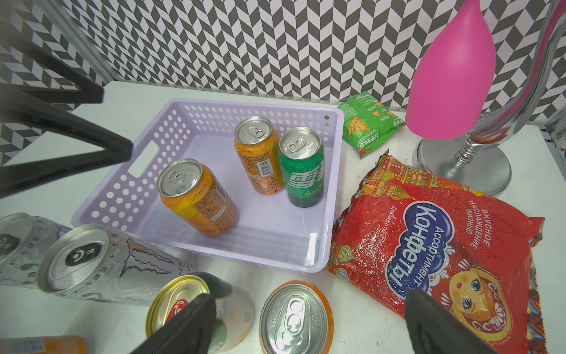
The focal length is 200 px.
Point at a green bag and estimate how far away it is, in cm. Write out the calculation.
Pixel: (370, 123)
Edge pixels: (347, 99), (384, 142)
Size in pixels = √((384 - 347)² + (142 - 99)²) = 57 px
Real size ≈ 12.1 cm
Distance from the camera = focal length · real size / size in pixels = 200 · 12.1 / 57 = 42.5 cm
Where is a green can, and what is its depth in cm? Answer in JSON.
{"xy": [301, 149], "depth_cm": 25.3}
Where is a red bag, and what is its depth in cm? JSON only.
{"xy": [421, 232], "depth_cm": 25.8}
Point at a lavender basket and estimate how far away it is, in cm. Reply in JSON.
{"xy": [281, 235], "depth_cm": 31.3}
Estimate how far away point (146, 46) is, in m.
0.502
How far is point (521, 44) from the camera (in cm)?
32.6
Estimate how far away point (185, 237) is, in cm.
32.0
